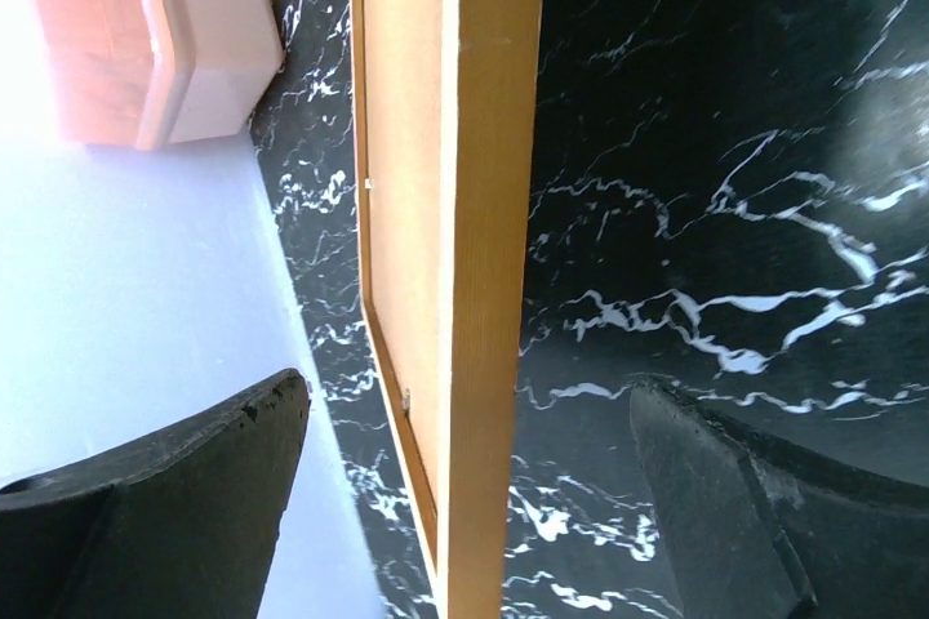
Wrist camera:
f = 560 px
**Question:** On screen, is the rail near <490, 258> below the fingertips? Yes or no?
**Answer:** No.

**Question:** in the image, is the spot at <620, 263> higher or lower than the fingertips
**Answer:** Higher.

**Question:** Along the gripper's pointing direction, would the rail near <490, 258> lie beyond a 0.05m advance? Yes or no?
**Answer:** No.

